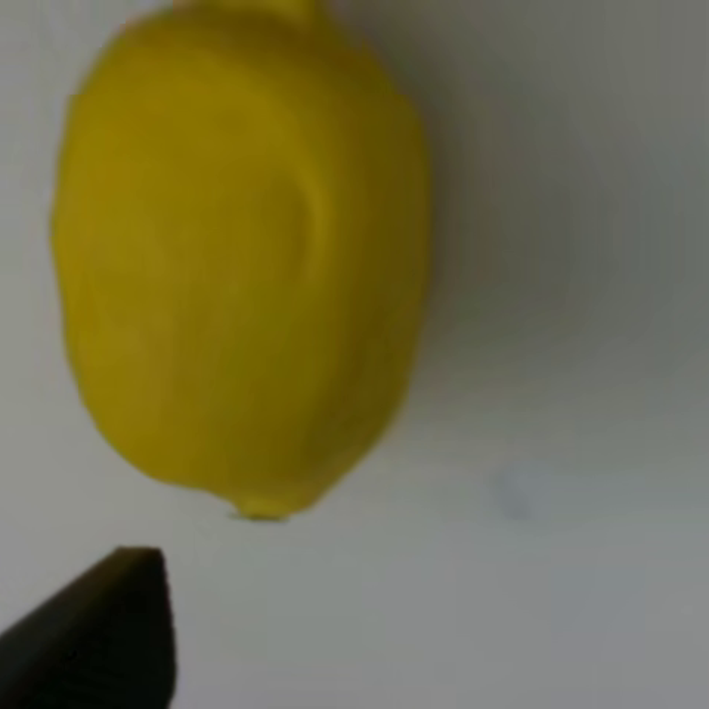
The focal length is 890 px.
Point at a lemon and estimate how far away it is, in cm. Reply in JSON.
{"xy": [242, 268], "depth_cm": 13.1}
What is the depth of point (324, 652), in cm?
22.1
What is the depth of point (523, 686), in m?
0.223
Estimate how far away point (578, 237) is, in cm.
19.3
